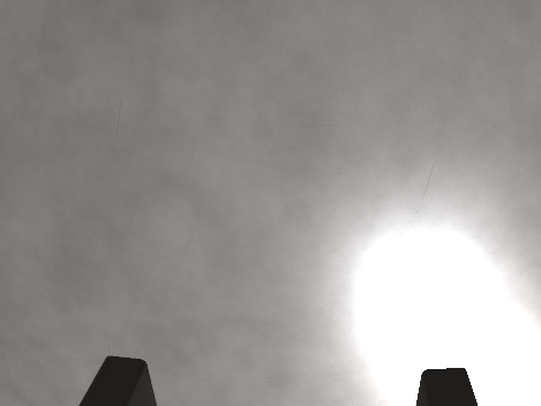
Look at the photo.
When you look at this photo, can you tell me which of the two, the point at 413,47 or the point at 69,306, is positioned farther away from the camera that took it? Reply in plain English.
That would be the point at 69,306.
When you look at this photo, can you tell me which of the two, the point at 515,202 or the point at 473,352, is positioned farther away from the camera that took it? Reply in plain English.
That would be the point at 473,352.
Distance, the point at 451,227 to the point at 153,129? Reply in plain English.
They're about 198 mm apart.
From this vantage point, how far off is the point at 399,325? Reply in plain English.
334 mm or so.
